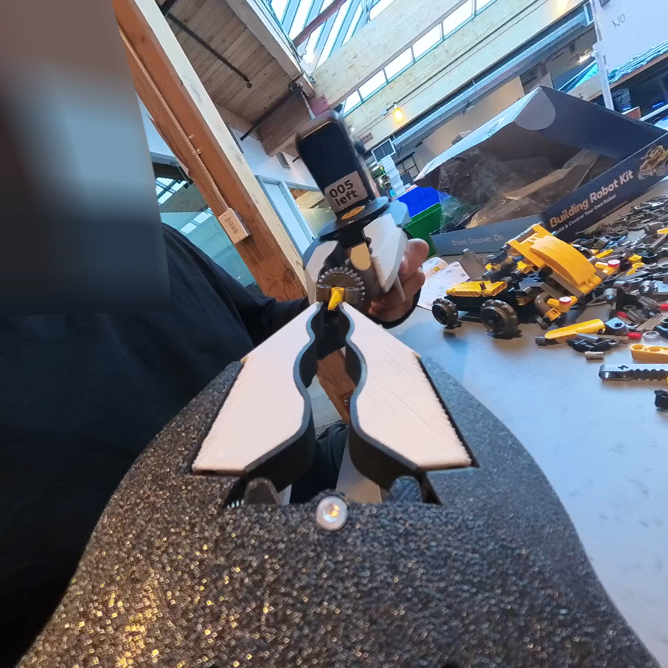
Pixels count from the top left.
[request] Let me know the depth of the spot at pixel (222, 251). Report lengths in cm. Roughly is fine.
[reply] 409 cm
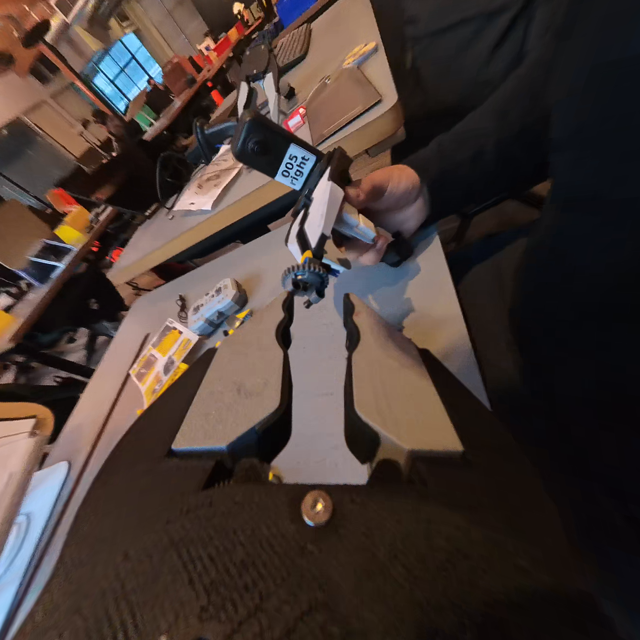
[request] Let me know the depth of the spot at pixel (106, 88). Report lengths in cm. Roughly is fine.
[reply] 497 cm
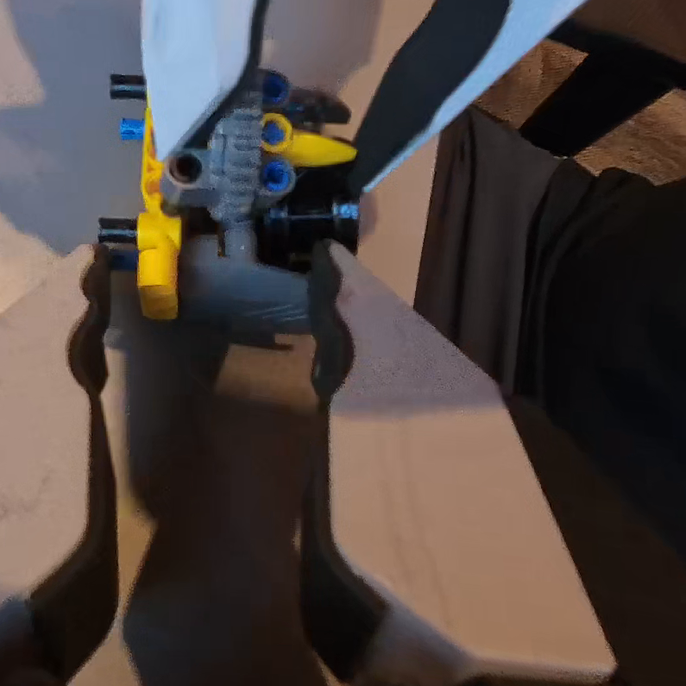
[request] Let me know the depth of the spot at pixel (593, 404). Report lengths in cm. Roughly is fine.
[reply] 28 cm
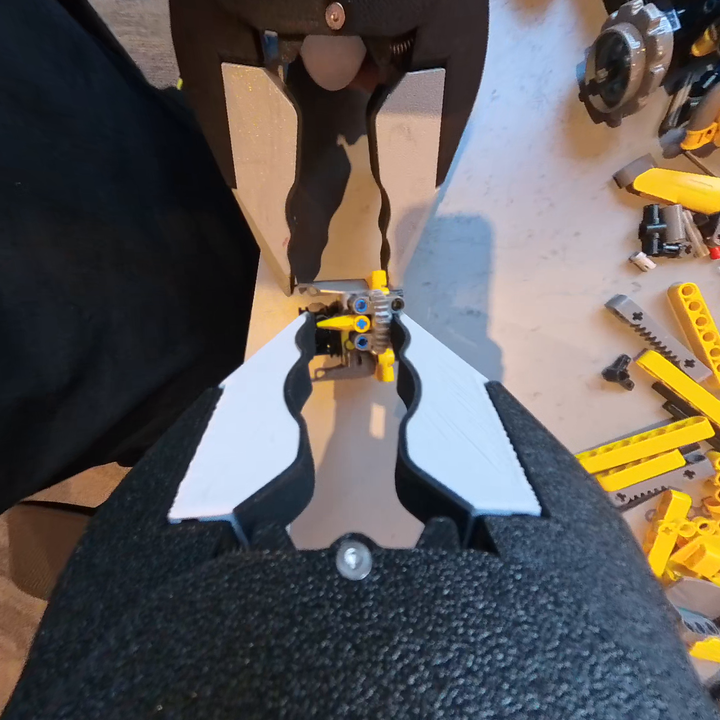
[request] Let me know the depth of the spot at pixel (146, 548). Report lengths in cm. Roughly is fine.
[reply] 6 cm
